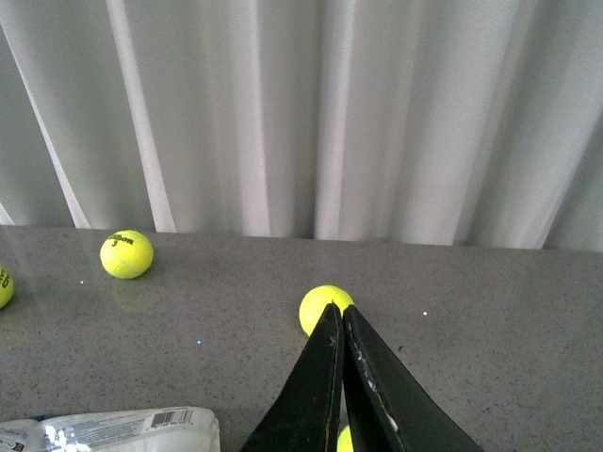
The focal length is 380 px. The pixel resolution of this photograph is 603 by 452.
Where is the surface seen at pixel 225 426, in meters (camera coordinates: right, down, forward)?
(-0.075, 0.191, 0.364)

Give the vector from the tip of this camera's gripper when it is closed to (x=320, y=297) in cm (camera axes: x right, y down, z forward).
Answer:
(1.4, 5.5, 33.6)

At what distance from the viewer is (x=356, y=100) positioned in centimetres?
51.2

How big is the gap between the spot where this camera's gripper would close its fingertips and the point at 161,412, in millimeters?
278

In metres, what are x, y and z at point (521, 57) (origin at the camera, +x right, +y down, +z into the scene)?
(0.302, -0.237, 0.510)

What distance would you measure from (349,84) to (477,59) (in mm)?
170

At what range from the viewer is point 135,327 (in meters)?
0.474

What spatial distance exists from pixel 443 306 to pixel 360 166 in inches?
9.39

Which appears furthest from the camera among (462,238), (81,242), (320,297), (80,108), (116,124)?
(462,238)

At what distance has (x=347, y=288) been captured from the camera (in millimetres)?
547

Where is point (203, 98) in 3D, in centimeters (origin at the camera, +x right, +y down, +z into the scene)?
(-14.9, -19.9, 56.2)

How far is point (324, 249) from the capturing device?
637 millimetres

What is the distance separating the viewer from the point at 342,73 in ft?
1.610

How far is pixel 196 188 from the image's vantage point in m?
0.631

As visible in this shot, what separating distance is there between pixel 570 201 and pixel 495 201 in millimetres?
123

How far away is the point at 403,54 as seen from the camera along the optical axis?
19.74 inches

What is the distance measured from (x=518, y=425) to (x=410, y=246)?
324 millimetres

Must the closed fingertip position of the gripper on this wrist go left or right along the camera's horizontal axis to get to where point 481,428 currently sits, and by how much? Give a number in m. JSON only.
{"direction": "right", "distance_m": 0.171}

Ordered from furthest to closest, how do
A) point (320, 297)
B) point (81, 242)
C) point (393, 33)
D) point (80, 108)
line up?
point (81, 242), point (80, 108), point (393, 33), point (320, 297)

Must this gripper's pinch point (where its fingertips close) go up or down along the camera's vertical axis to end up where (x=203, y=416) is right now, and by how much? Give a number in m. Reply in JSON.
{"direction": "down", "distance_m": 0.134}

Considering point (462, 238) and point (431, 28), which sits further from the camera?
point (462, 238)

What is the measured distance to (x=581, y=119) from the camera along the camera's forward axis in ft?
1.687

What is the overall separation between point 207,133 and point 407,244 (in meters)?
0.383

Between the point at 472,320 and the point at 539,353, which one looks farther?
the point at 472,320

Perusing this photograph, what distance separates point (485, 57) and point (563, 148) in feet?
0.614

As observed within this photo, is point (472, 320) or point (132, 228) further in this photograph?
point (132, 228)

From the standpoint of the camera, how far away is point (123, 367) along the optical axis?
421mm
